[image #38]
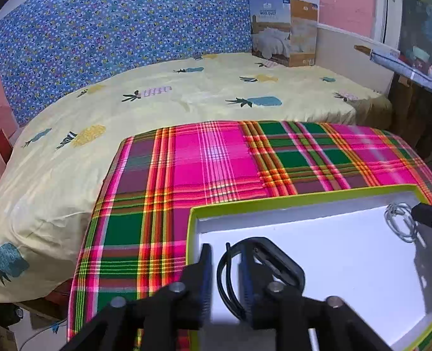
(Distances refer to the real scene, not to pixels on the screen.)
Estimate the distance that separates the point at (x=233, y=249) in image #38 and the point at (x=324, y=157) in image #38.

18.4cm or so.

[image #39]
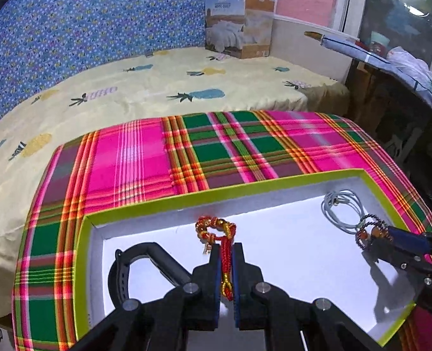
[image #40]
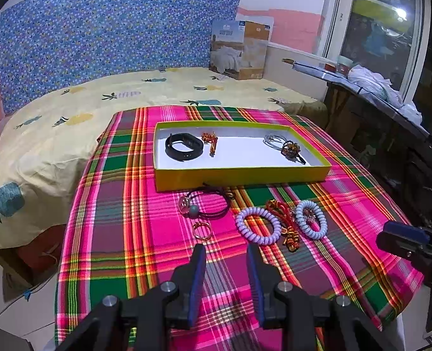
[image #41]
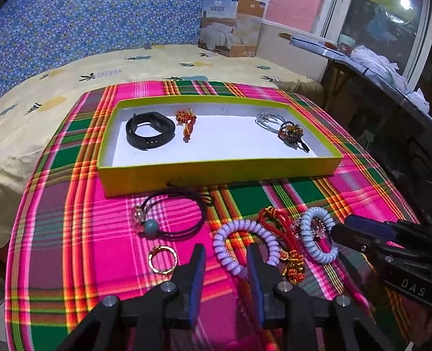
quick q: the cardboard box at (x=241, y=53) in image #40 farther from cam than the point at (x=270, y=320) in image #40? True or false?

true

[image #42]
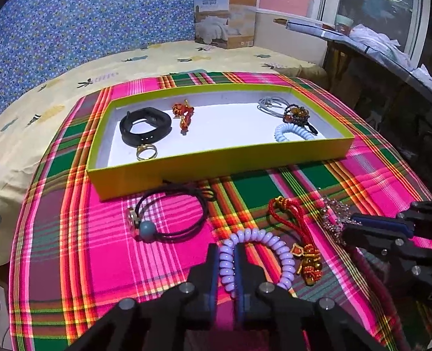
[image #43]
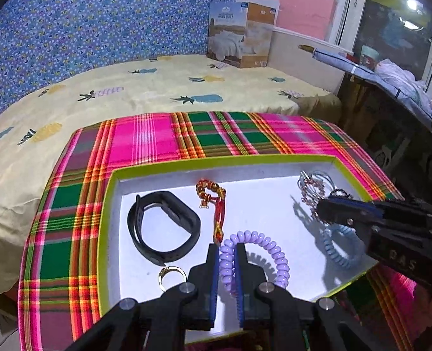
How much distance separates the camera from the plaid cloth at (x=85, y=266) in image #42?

10.5cm from the camera.

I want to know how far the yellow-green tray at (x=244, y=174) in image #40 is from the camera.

I'd say 25.2cm.

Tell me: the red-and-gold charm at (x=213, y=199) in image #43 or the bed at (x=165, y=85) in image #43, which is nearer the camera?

The red-and-gold charm is closer.

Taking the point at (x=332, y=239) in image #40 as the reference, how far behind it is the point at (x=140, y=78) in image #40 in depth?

Estimated 93.9cm.

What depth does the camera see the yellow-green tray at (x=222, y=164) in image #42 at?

Close to 15.9cm.

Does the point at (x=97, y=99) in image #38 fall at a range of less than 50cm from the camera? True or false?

false

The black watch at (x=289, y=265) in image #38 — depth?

I'd estimate 11.6cm.

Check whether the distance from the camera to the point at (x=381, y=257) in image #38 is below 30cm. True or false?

true

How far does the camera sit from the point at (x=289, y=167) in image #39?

Approximately 21.6cm.

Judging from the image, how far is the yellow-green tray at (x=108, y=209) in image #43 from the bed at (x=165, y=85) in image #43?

It comes to 71.4cm.

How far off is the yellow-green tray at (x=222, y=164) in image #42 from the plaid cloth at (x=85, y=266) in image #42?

Around 13.3cm.

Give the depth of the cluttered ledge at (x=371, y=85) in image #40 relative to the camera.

Roughly 56.4cm from the viewpoint.

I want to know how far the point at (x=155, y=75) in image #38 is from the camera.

Estimated at 88.3cm.

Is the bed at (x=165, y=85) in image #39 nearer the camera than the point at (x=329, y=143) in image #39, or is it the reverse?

The point at (x=329, y=143) in image #39 is nearer the lens.

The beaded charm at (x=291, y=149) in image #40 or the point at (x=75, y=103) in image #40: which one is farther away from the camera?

The farther one is the point at (x=75, y=103) in image #40.

